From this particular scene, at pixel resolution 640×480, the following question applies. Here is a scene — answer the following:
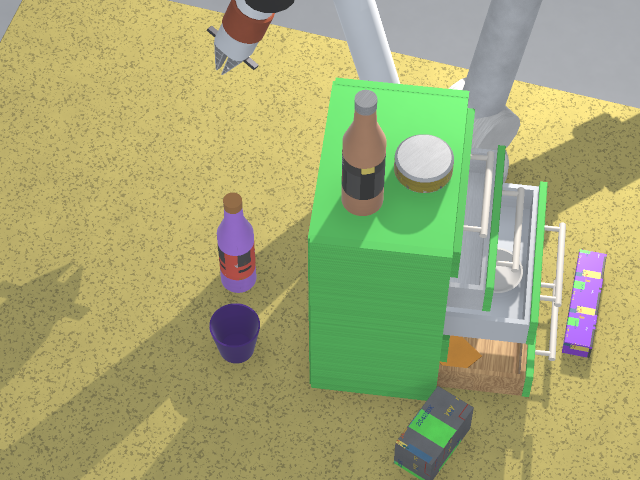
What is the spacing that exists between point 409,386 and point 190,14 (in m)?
0.903

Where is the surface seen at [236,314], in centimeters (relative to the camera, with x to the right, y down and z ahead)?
(-13.6, 12.2, 269.8)

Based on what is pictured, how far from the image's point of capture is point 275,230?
285.0 cm

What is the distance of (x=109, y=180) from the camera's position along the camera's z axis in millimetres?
2908

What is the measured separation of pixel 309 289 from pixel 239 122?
622 mm

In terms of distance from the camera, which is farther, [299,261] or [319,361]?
[299,261]

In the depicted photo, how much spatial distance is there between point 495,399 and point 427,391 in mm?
116

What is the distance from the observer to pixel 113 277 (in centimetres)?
279.8

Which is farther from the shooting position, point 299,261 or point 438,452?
point 299,261

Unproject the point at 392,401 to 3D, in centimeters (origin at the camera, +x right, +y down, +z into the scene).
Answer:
(11.7, 26.1, 266.9)

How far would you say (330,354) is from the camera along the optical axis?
2.582 meters

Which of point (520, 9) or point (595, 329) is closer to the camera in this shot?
point (520, 9)

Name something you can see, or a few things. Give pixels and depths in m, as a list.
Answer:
- bottle (363, 158): 2.231 m
- box (584, 303): 2.728 m

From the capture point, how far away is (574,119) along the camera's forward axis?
2.981 metres

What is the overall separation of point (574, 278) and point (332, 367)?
45.7 centimetres

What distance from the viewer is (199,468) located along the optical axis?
2.604 metres

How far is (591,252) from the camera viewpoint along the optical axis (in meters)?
2.782

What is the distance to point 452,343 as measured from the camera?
8.879 feet
